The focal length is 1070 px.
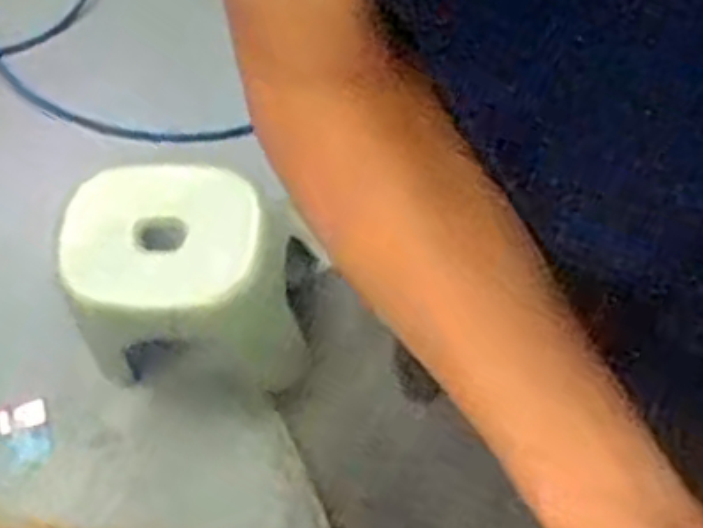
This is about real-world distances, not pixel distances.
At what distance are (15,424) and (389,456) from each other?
0.567 meters

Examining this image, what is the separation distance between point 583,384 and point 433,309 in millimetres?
69

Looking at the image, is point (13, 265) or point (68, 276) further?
point (13, 265)

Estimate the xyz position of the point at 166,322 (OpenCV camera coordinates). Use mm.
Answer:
(-260, 82, 1513)

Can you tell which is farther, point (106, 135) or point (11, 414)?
point (106, 135)

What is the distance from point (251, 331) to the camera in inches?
64.27

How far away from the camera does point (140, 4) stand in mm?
1960

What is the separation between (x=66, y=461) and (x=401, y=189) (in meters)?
1.271

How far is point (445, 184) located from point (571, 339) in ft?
0.276

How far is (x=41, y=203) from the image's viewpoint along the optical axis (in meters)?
1.889

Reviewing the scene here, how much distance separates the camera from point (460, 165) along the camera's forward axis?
456 millimetres

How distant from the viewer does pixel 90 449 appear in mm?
1608

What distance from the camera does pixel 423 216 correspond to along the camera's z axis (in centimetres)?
45.3

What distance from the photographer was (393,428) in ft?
5.258

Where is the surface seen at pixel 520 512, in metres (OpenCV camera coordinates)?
(0.239, 0.353, 1.512)

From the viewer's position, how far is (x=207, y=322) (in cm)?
162.4

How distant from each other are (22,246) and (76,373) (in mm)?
287

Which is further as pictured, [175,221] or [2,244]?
[2,244]

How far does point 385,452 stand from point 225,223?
42.9 centimetres

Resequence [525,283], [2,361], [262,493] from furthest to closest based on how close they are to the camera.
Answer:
[2,361]
[262,493]
[525,283]

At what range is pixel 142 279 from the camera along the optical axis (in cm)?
143.4

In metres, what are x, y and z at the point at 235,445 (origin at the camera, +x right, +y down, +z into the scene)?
(-0.170, 0.267, 1.578)

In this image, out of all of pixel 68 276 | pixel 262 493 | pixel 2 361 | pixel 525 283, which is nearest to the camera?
pixel 525 283
